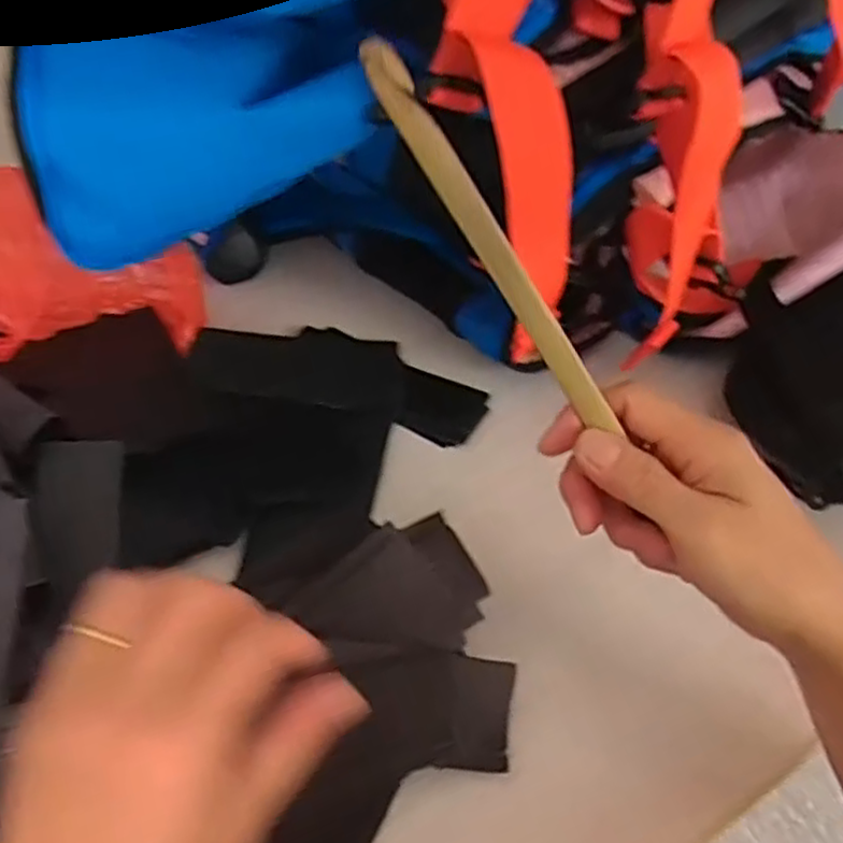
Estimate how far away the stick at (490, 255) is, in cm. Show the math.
Edge pixels: (365, 41), (601, 429)
Physical span ~ 17.3 cm
Apparent span = sqrt((601 - 365)**2 + (429 - 41)**2) = 454 px
Focal length ~ 760 px
Distance from the camera = focal length * physical span / apparent span = 760 * 17.3 / 454 = 29.0 cm
